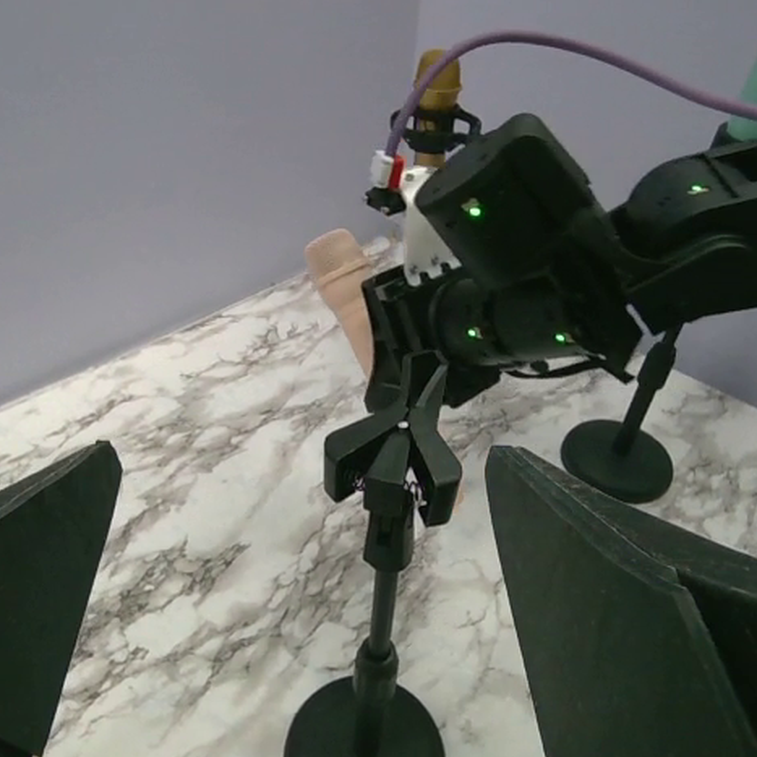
1. In a straight line, how far is the microphone at (337,276) from the fingertips?
32.3 cm.
